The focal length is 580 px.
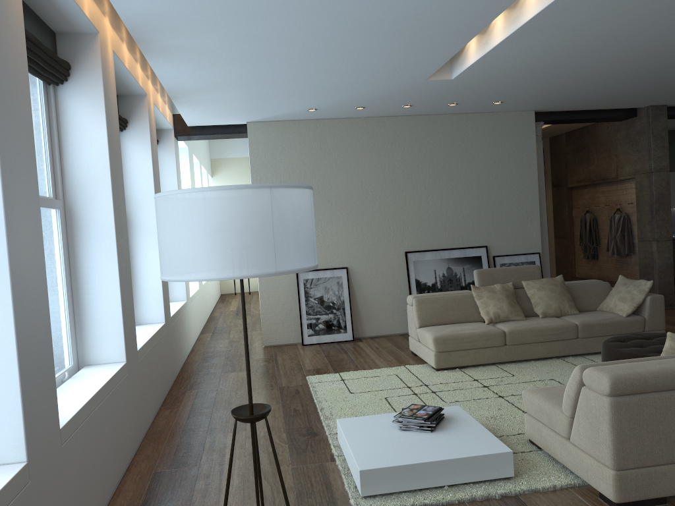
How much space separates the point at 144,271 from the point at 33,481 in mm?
3703

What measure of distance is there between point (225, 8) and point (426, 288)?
5083 mm

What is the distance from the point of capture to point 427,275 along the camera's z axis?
803cm

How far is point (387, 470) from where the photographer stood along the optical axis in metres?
3.26

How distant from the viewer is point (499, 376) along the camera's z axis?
5.53 meters

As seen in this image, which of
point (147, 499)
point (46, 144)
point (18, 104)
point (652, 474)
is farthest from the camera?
point (46, 144)

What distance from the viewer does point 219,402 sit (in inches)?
212

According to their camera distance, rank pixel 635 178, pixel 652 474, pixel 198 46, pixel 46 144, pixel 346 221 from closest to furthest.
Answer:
1. pixel 652 474
2. pixel 46 144
3. pixel 198 46
4. pixel 346 221
5. pixel 635 178

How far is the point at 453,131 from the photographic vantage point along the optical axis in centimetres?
809

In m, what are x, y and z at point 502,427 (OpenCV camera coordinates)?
(1.19, 1.25, 4.20)

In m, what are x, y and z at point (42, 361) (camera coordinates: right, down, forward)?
(-1.30, 0.48, 2.58)

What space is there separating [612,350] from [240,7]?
398 cm

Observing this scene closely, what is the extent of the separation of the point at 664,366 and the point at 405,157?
17.6 ft

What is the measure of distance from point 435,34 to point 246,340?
3117 millimetres

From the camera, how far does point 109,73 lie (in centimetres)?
430

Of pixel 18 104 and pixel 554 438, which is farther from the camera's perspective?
pixel 554 438

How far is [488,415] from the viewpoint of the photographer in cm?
447

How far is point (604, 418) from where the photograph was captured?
2976 millimetres

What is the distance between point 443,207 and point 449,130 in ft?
3.51

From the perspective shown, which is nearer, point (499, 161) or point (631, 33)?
point (631, 33)

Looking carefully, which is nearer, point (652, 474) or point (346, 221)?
point (652, 474)

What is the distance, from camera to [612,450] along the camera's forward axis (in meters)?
2.95

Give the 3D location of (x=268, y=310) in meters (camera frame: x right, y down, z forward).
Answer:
(-0.92, 0.77, 7.81)
